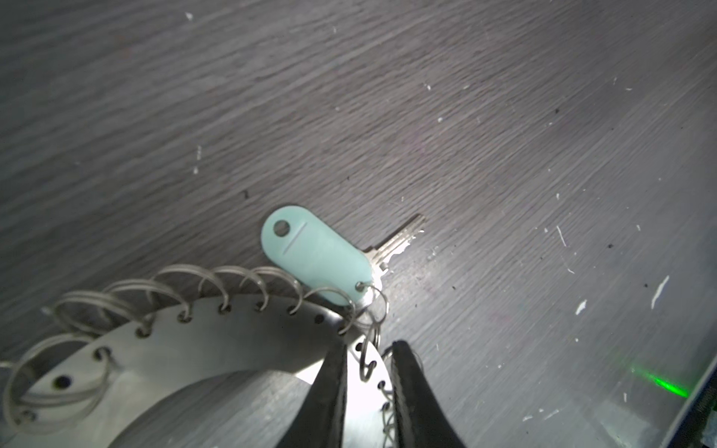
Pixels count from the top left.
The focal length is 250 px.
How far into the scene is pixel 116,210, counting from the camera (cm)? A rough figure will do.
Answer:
8 cm
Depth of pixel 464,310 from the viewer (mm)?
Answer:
135 mm
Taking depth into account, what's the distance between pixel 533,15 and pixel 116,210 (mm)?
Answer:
201 mm
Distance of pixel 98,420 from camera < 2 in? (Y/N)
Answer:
N
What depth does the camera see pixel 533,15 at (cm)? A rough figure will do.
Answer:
13 cm
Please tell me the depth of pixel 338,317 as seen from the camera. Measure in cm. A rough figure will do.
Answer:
10 cm
